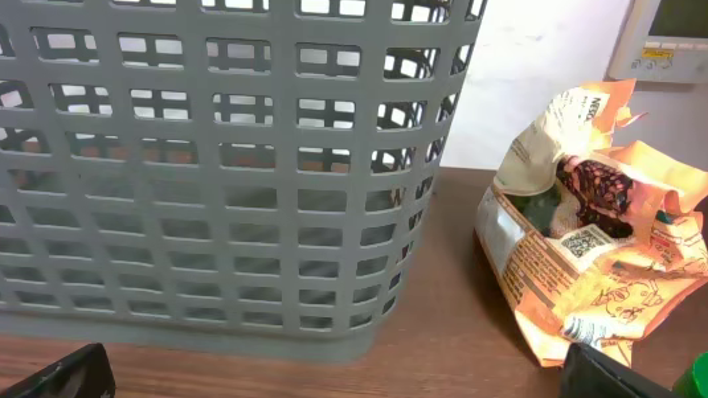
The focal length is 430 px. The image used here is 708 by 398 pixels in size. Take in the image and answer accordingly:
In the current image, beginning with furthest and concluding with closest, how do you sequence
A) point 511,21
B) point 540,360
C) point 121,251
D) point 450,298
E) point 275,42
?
point 511,21, point 450,298, point 540,360, point 121,251, point 275,42

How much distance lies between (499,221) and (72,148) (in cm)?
31.2

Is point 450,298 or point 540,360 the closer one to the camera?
point 540,360

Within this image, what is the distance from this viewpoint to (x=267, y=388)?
10.96 inches

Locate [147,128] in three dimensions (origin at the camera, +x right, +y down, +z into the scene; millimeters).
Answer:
(-92, -31, 189)

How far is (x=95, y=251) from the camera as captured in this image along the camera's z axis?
23.3 cm

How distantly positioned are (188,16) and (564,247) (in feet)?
0.89

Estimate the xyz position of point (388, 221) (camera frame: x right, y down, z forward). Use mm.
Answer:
(18, 12, 229)

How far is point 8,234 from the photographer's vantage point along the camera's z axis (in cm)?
22.1

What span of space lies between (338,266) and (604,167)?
0.627 feet

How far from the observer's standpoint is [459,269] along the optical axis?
41.1cm

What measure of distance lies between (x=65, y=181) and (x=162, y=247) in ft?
0.19

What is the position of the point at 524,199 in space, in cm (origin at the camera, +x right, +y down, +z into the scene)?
(14.3, 0.0, 36.5)

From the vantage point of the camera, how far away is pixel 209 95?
0.18 m

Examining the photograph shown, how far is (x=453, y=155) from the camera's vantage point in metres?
0.63

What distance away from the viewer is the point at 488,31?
1.792 feet

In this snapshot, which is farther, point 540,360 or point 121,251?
point 540,360

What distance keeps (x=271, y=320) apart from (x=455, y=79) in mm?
179

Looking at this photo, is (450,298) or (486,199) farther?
(486,199)

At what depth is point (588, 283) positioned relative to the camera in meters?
0.29

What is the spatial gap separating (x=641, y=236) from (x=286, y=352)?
24.3cm

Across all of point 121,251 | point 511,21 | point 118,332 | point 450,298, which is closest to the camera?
point 121,251

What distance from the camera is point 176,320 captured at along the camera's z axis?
0.27 metres
